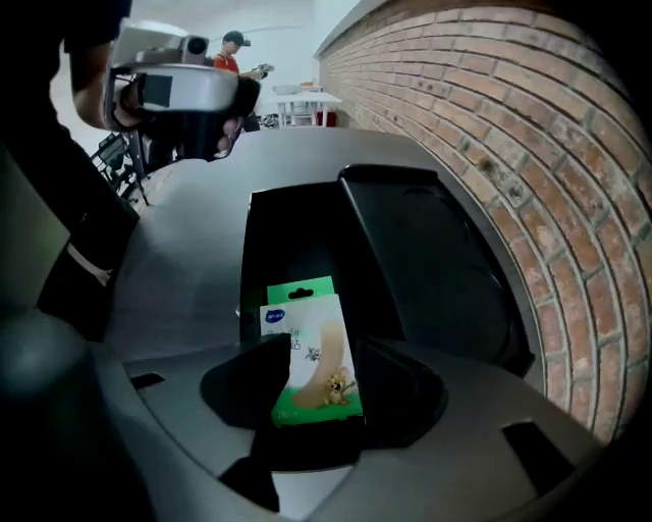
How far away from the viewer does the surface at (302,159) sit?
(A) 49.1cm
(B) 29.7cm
B
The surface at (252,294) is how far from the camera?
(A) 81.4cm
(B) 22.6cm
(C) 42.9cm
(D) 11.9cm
D
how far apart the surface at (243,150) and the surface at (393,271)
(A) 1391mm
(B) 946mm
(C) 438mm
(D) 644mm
C
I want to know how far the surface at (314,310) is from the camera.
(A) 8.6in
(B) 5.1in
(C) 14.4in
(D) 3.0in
B
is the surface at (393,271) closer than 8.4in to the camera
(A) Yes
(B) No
A
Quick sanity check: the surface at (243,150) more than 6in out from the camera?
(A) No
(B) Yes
B
